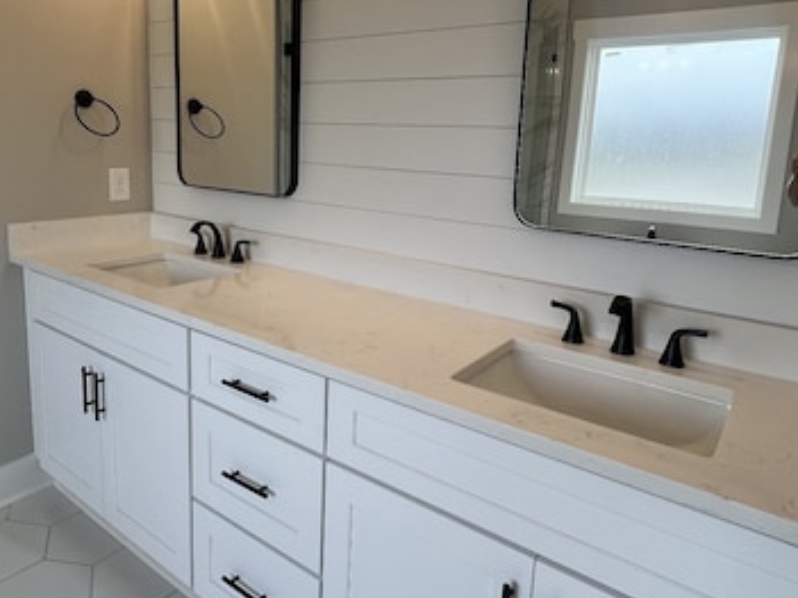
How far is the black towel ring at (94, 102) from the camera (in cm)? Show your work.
Edge pixels: (73, 99), (120, 129)
Real size: about 21.0 cm
Apparent size = sqrt((120 - 73)^2 + (129 - 99)^2) = 56 px
Focal length: about 600 px
Distance from the camera = focal length * real size / apparent size = 600 * 21.0 / 56 = 225.0 cm
